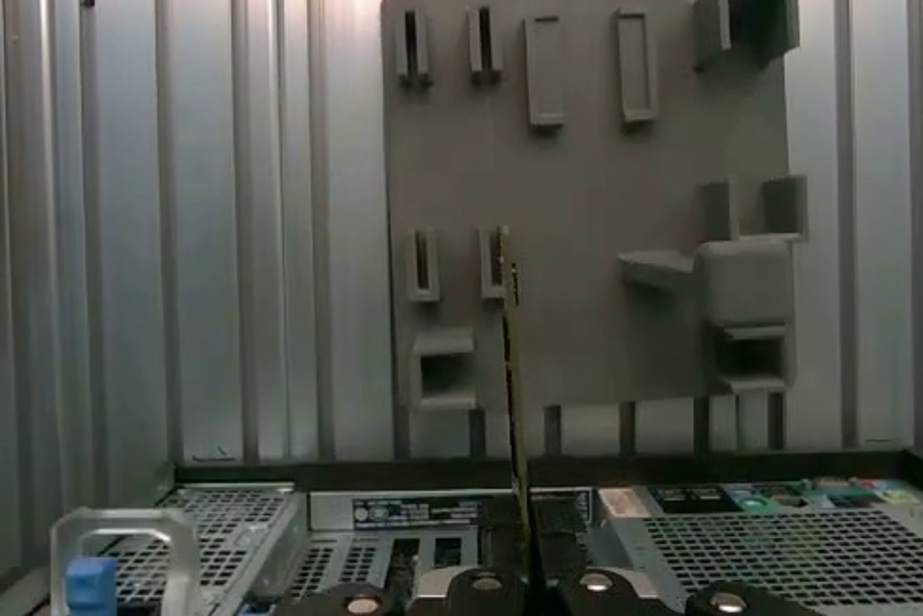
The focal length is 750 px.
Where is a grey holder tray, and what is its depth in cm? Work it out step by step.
Position in the image: (592, 118)
Edge pixels: (389, 202), (802, 184)
Apparent size = sqrt((802 - 389)^2 + (202 - 184)^2) = 413 px
Real size: about 20.1 cm
Depth = focal length * real size / apparent size = 750 * 20.1 / 413 = 36.5 cm
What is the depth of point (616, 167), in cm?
38.6
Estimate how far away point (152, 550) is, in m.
0.288
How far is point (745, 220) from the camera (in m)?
0.386
